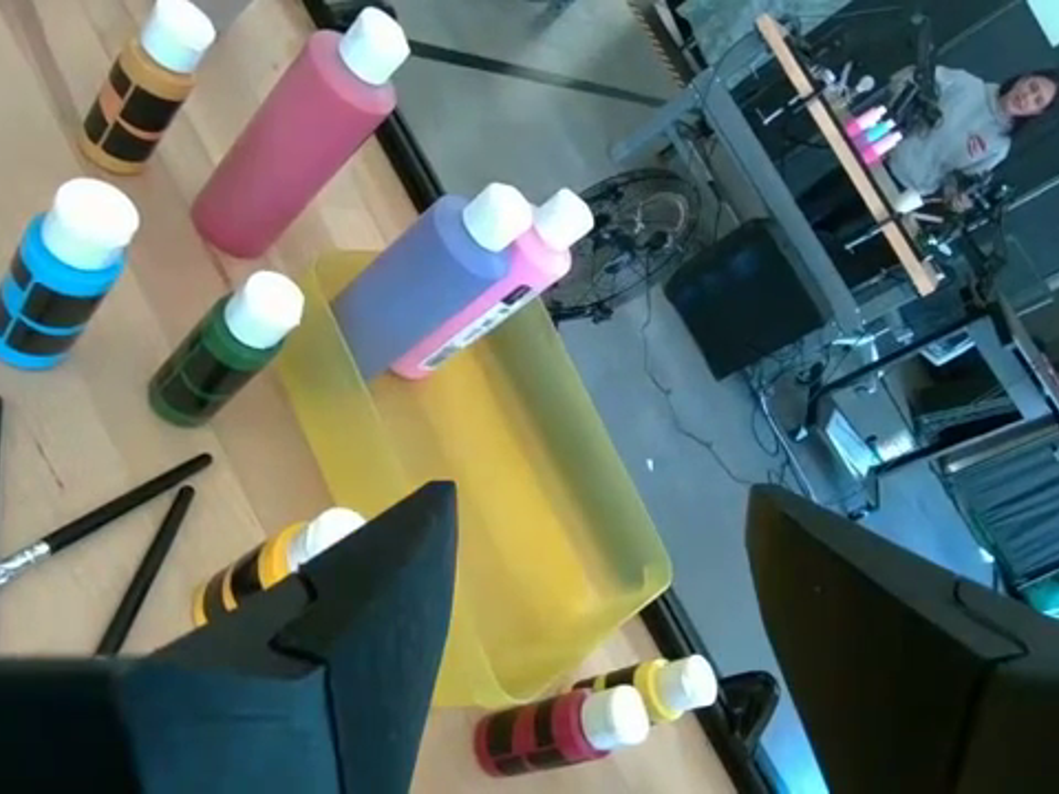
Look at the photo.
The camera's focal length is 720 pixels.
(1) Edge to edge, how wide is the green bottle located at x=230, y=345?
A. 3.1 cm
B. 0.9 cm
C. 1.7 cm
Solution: A
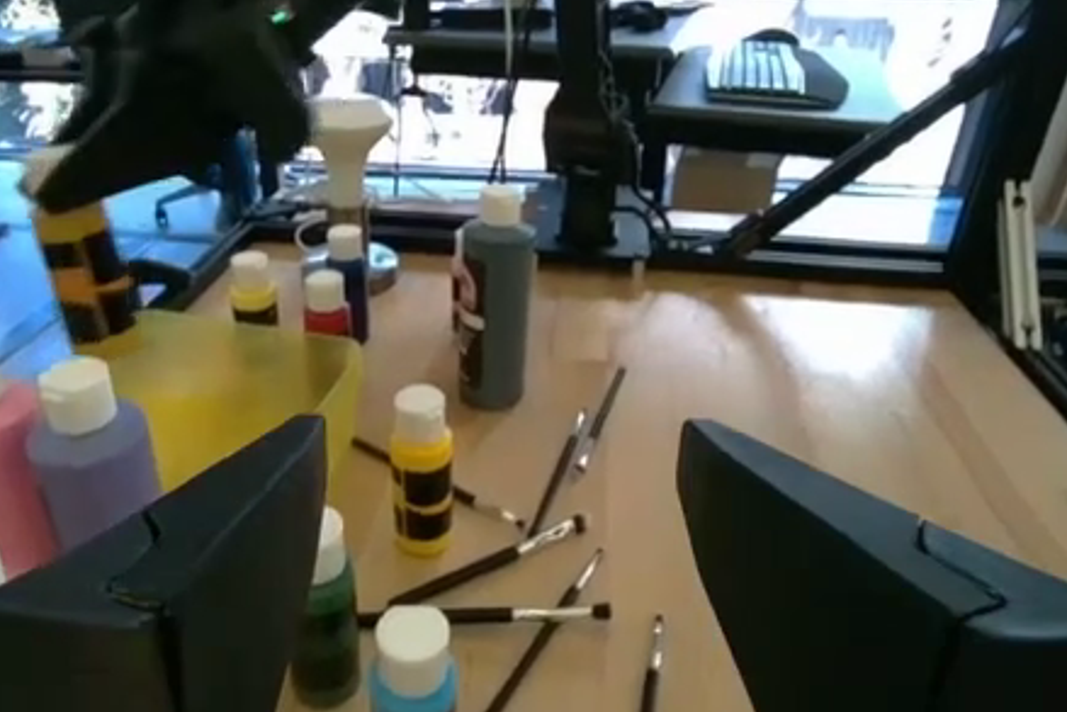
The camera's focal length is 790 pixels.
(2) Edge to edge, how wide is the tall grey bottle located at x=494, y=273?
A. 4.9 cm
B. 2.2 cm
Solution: A
